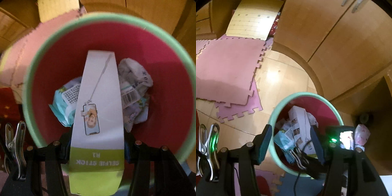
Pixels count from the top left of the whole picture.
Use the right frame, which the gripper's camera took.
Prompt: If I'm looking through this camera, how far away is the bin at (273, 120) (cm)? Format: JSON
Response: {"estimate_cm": 19.8}

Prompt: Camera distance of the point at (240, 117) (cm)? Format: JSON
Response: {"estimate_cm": 39.5}

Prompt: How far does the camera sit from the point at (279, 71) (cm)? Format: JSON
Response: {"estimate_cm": 57.9}

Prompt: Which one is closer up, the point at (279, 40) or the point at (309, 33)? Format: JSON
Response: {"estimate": "point at (309, 33)"}

